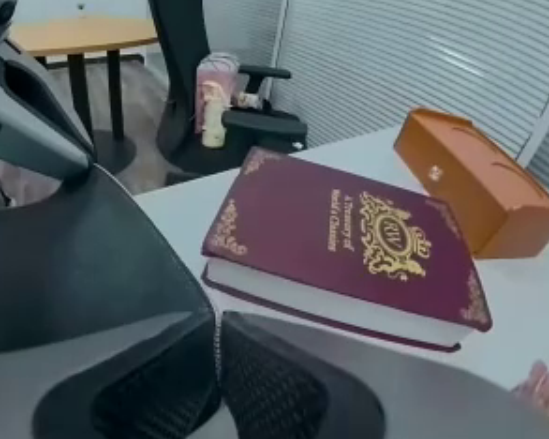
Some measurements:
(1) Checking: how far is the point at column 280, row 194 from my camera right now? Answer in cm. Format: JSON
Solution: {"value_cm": 24.3}
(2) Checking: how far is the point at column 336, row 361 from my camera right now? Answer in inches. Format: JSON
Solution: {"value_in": 3.1}
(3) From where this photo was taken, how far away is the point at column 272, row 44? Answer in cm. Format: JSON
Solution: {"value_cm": 122.7}
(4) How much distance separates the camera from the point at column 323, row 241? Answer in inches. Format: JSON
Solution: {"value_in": 8.5}
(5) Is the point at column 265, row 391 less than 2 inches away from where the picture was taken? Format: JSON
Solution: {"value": false}
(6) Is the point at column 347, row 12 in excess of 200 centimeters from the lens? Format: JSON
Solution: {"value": false}
